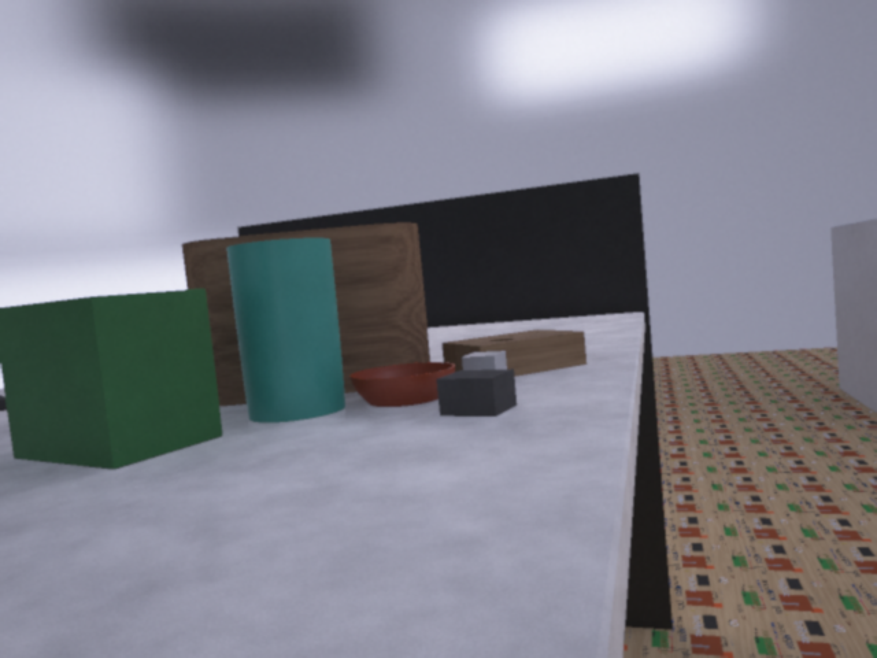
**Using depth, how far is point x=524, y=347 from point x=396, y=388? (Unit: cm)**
15.4 centimetres.

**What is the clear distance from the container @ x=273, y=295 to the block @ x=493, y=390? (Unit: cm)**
9.1 centimetres.

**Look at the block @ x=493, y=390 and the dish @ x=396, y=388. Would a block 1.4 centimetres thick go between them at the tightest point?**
Yes.

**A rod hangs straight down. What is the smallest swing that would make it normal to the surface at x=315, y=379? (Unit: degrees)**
89°.

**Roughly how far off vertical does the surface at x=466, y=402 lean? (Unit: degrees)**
0°.

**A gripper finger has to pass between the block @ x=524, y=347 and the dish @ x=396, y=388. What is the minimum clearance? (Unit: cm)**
4.2 centimetres.

